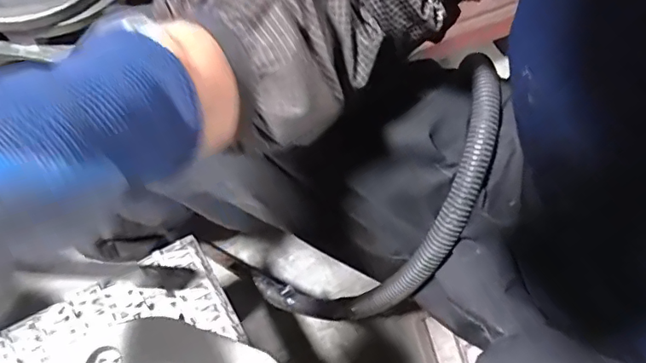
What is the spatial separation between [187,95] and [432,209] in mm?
238

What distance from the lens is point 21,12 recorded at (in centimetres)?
47.7

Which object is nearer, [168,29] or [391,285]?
[168,29]

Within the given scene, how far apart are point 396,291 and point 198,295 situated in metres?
0.201

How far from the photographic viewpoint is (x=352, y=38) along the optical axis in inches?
10.41

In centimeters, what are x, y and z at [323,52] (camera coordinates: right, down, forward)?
(0.0, -6.4, 24.6)

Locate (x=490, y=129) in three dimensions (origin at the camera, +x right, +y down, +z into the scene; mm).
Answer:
(121, -37, 362)

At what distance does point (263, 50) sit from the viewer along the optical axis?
22.3 cm

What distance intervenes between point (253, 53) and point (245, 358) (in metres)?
0.168

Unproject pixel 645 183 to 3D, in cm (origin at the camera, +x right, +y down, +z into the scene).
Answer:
(13.9, 0.1, 21.5)

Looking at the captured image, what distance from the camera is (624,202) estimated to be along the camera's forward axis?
0.228 meters

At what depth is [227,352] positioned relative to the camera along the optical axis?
28.2cm

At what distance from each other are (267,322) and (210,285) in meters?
0.197

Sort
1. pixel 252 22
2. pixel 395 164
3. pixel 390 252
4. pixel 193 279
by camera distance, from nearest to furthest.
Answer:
1. pixel 252 22
2. pixel 395 164
3. pixel 390 252
4. pixel 193 279

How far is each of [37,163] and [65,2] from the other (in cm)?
43.5

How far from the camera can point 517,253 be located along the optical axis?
12.33 inches

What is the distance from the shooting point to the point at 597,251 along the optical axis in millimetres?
249

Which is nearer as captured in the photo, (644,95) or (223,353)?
(644,95)

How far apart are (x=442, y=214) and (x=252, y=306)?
0.405 m

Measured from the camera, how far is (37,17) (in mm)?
482

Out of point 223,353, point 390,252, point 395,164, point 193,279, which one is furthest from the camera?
point 193,279

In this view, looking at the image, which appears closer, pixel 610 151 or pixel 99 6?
pixel 610 151

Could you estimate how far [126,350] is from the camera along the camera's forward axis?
0.278 metres
